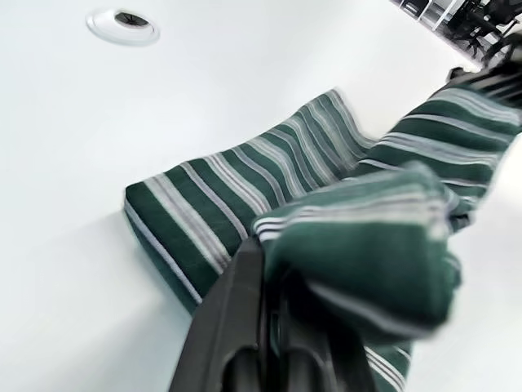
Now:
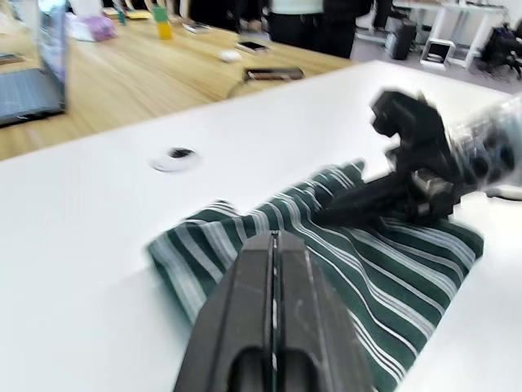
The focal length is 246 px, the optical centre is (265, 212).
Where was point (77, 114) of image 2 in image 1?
out of view
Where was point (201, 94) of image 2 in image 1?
out of view
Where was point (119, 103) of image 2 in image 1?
out of view
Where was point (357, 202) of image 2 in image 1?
moved
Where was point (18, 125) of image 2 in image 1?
out of view
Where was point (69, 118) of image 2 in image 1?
out of view
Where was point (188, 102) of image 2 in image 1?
out of view
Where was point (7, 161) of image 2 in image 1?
out of view
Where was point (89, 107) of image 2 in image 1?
out of view
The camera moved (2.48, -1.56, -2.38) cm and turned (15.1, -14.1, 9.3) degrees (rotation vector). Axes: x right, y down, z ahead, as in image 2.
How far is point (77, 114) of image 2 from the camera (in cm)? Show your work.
Same point in image 1: out of view, so can't triangulate
Depth by eye ≈ 38.6 cm
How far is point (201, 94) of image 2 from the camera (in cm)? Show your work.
Same point in image 1: out of view, so can't triangulate
Depth by eye ≈ 46.4 cm
